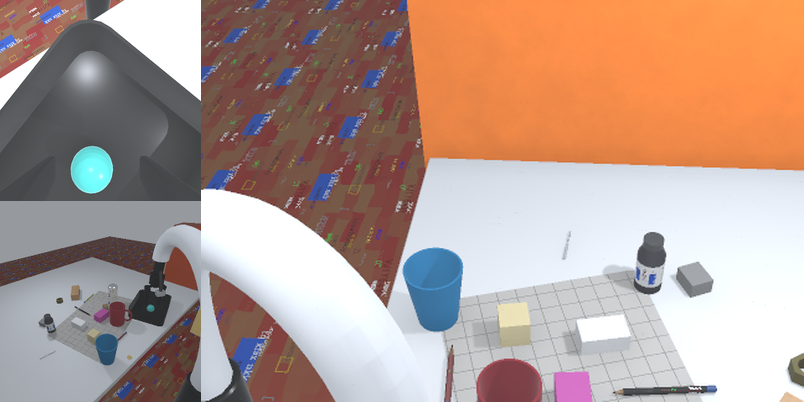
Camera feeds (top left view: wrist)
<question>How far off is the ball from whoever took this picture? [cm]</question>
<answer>Roughly 10.5cm</answer>
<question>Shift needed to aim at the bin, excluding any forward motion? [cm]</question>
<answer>Right by 1.0cm / up by 3.3cm</answer>
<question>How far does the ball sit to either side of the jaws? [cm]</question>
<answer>Left by 0.5cm</answer>
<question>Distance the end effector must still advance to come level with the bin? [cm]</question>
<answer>Roughly 4.8cm</answer>
